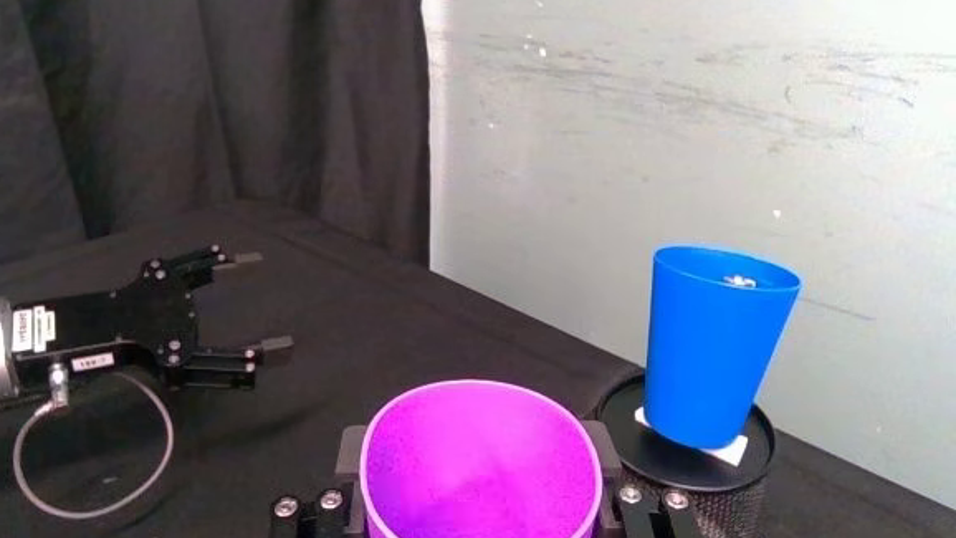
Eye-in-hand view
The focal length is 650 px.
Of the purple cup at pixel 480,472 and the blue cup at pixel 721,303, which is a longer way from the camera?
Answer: The blue cup
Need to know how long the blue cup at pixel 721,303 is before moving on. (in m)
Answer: 0.10 m
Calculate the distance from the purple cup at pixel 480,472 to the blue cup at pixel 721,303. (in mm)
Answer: 154 mm
